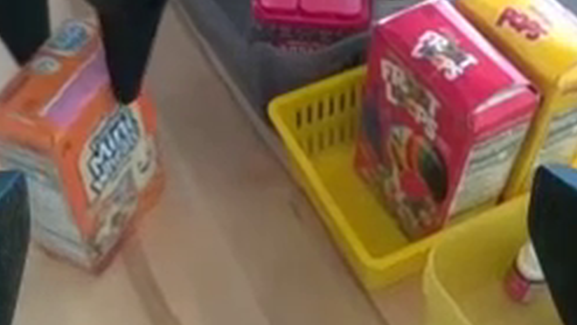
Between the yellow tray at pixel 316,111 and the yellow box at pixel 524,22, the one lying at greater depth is the yellow tray.
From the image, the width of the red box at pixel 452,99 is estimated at 9.1 cm.
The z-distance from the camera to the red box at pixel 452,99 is 33.2 cm.
